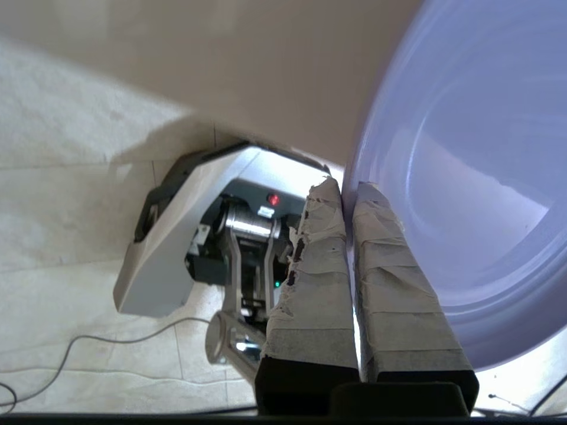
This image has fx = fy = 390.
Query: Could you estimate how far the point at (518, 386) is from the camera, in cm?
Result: About 250.8 centimetres
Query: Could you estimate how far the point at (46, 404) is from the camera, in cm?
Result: About 152.2 centimetres
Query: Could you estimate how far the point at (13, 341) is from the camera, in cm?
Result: About 134.2 centimetres
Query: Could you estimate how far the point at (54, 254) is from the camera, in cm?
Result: About 121.6 centimetres
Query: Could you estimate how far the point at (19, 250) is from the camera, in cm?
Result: About 118.6 centimetres
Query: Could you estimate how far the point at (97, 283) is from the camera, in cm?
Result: About 130.5 centimetres
